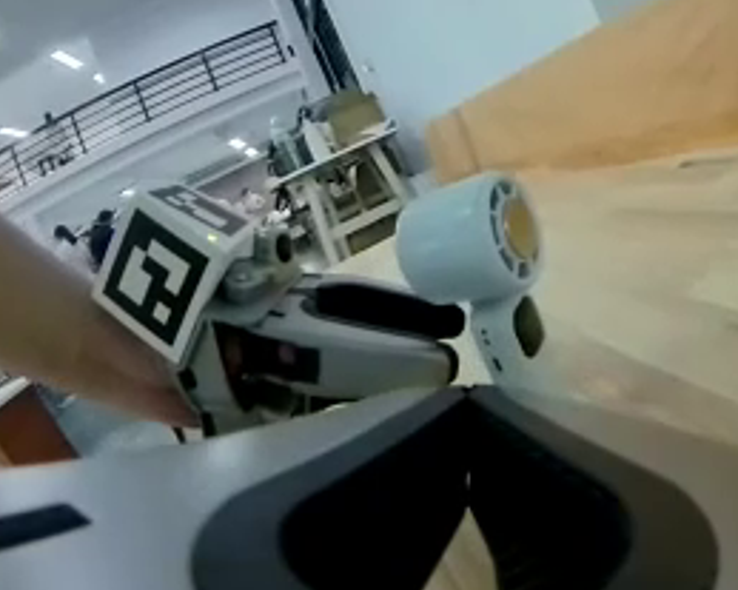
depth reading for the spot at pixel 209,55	522 cm.
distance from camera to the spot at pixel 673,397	22 cm.
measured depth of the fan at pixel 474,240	18 cm.
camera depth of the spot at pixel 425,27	135 cm.
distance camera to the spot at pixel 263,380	24 cm.
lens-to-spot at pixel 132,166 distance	558 cm.
